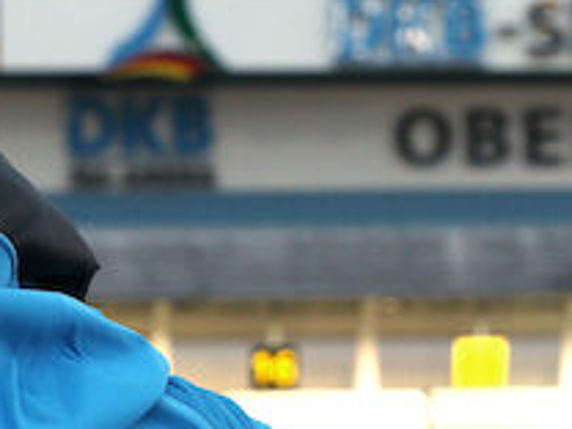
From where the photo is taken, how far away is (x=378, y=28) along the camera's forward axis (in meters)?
23.7

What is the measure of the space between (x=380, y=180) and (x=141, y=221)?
2.87 metres

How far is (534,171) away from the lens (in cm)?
2464

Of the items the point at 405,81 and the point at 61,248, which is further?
the point at 405,81

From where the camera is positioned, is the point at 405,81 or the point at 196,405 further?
the point at 405,81

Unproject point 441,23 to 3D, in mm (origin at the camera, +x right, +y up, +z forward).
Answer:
(1792, 2208, 23833)

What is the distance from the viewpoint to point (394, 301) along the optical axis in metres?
22.0

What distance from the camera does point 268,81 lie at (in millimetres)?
24581

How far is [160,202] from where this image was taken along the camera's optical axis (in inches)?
970

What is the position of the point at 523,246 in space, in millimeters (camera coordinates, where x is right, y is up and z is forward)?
(2536, -333, 21910)

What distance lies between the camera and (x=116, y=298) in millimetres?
21769

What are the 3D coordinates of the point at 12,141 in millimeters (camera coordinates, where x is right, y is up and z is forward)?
(-3182, 845, 24572)

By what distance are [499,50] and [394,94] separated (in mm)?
1448

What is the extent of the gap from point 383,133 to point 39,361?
908 inches

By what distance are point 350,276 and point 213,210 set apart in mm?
3247

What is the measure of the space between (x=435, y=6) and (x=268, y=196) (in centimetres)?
303

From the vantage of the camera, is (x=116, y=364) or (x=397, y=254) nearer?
(x=116, y=364)

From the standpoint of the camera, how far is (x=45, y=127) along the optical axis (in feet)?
80.8

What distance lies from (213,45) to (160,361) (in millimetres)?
22470

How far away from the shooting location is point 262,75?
24.5 meters

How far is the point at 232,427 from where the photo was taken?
5.77ft
